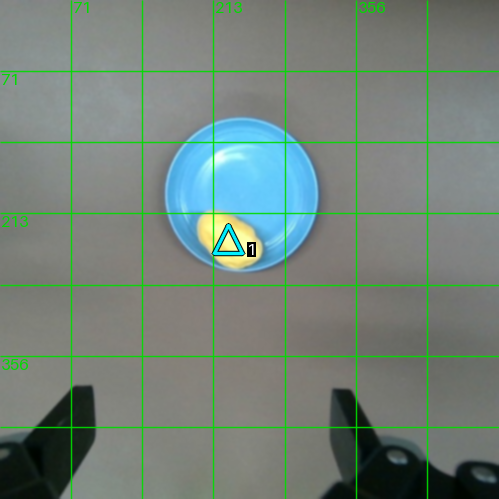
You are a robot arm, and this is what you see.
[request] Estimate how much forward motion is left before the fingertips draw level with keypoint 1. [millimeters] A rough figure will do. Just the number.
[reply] 348
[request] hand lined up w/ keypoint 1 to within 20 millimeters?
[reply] no
